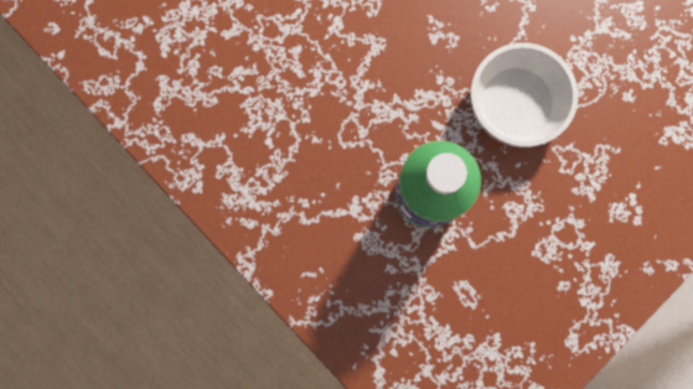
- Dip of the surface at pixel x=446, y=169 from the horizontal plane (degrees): 0°
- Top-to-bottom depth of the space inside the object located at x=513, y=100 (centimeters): 3.0 cm
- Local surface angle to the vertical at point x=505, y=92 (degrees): 90°
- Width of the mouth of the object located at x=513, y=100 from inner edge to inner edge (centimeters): 9.5 cm
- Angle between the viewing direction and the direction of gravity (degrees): 7°
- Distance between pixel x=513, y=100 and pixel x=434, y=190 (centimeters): 19.4 cm
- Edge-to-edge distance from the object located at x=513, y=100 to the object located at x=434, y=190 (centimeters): 4.6 cm
